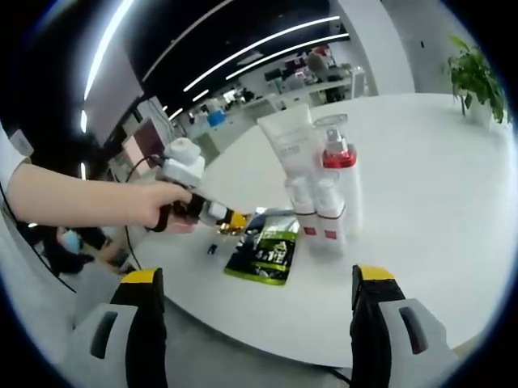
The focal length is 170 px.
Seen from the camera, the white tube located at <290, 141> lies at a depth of 185 mm.
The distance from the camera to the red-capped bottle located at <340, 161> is 160 mm.
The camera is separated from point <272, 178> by 457 mm.
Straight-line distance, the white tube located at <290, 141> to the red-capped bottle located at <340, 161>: 60 mm.
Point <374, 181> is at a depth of 274 mm.
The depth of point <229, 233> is 353 mm.
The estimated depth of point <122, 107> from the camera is 426 mm.
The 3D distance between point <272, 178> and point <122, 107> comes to 604 mm.
